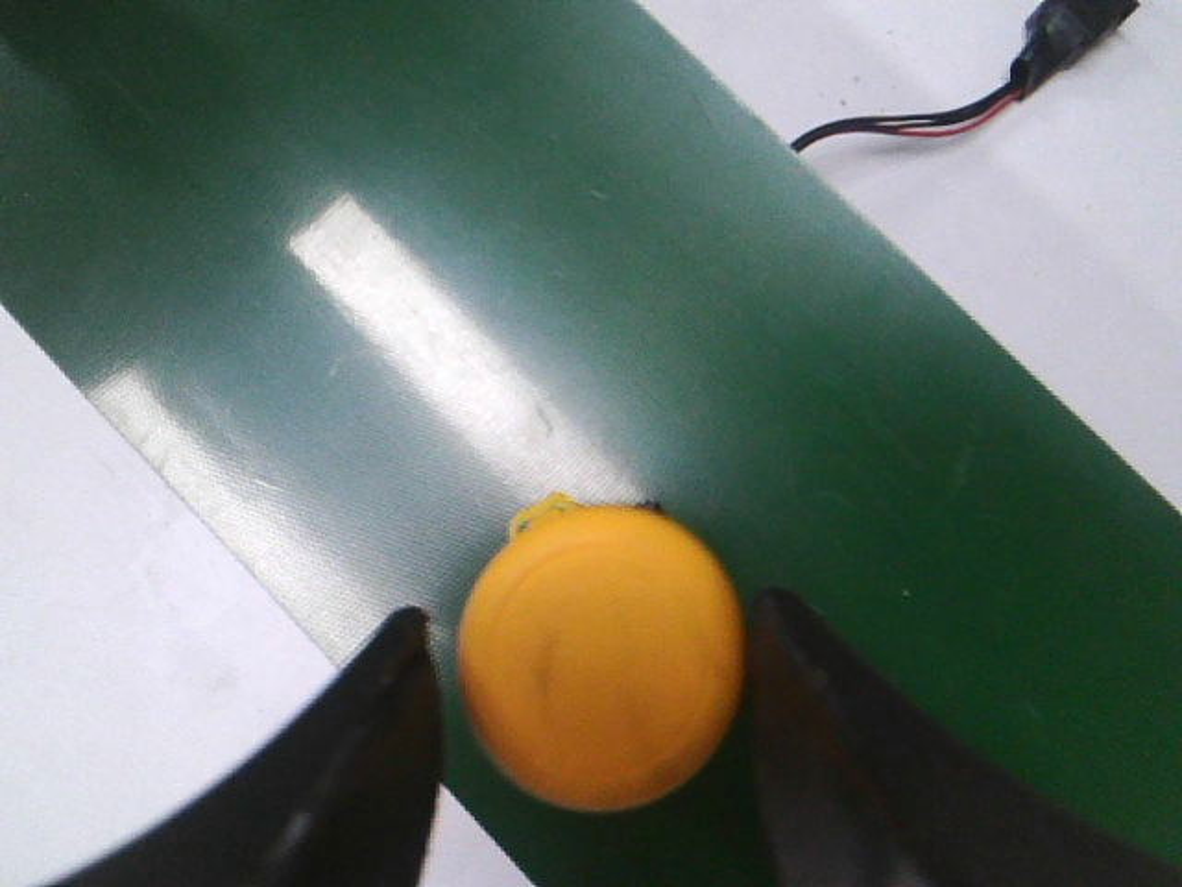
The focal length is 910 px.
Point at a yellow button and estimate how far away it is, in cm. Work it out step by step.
Position in the image: (601, 629)
Edge pixels: (578, 810), (622, 506)
Size in the image = √((622 − 578)² + (810 − 506)²) = 307 px
True size ≈ 3.9 cm
Depth = focal length × true size ÷ size in the image = 910 × 3.9 ÷ 307 = 11.6 cm
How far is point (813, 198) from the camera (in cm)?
19.8
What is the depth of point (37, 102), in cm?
20.9
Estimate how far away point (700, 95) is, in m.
0.203
